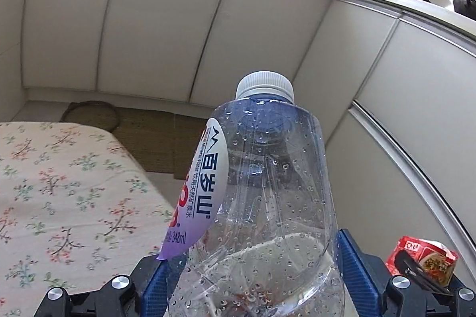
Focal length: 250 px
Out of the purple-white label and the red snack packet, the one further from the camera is the red snack packet.
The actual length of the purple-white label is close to 49 mm.
